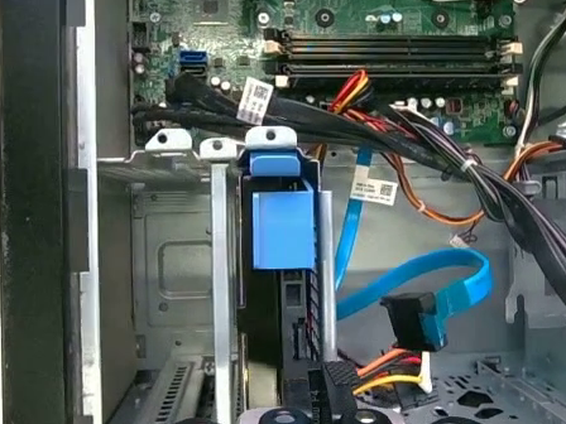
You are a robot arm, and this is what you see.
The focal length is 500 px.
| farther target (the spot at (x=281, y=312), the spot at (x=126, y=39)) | The spot at (x=126, y=39) |
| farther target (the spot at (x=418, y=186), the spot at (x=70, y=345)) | The spot at (x=418, y=186) |
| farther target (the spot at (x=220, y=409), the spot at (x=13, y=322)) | The spot at (x=220, y=409) |
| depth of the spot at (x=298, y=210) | 0.171 metres |
